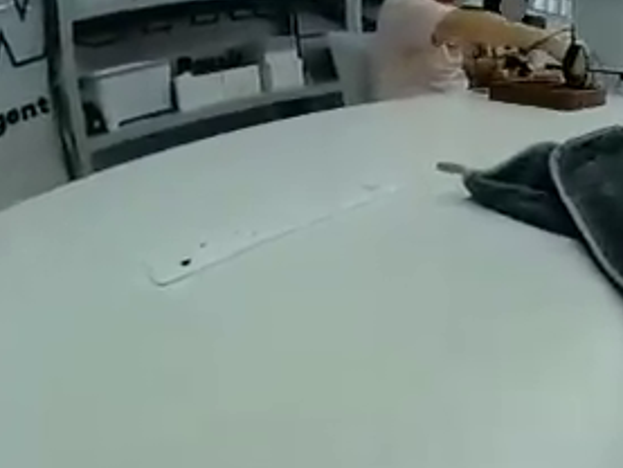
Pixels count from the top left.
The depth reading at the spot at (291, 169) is twenty-six inches.
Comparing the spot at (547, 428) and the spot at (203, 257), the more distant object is the spot at (203, 257).
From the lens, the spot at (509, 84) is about forty-eight inches away.
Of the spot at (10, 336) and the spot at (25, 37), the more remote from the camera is the spot at (25, 37).
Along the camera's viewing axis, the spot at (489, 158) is twenty-five inches out.
